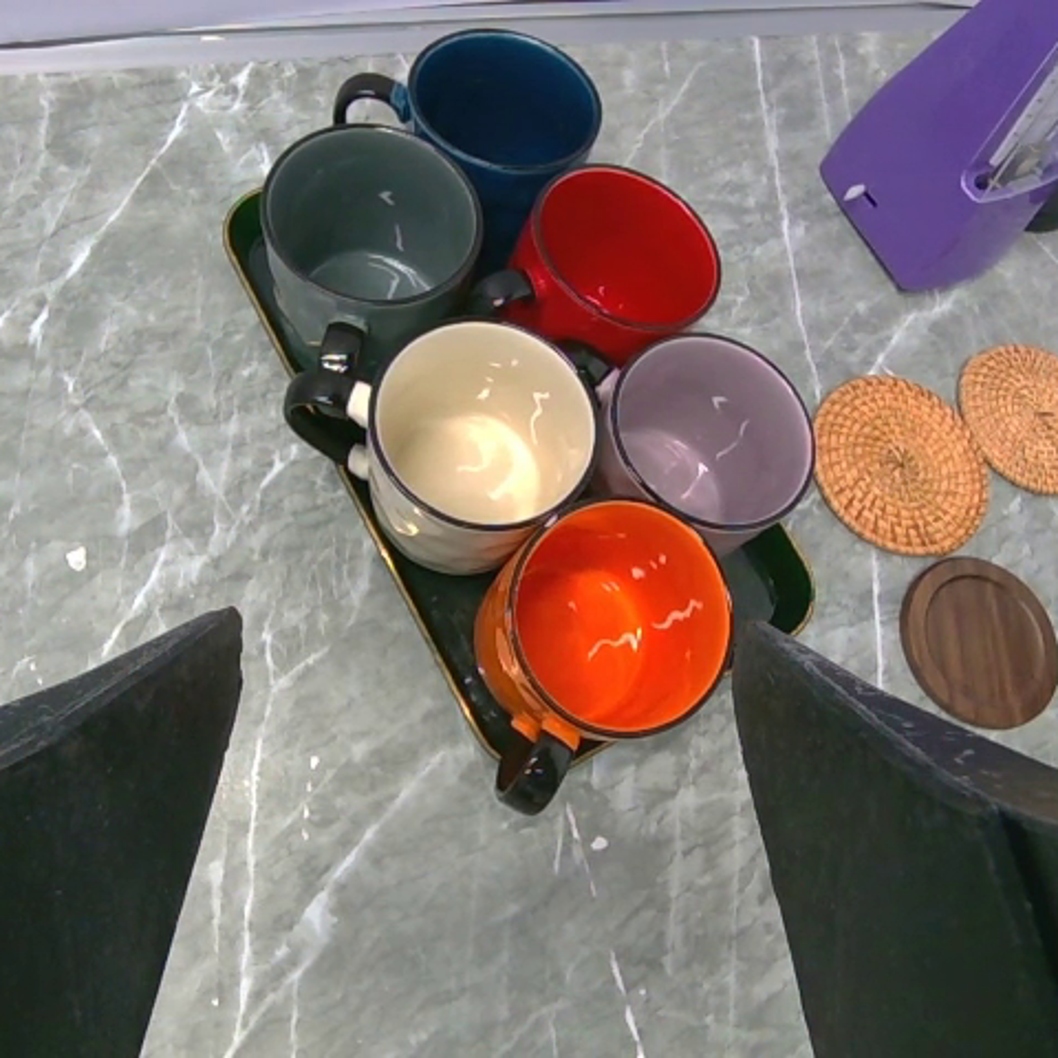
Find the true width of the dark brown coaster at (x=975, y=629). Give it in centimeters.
9.1 cm

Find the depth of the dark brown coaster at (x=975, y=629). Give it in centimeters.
44.3 cm

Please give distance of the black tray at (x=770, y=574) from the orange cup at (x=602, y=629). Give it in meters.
0.097 m

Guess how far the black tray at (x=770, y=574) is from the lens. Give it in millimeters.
429 mm

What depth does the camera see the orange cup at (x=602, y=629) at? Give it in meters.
0.392 m

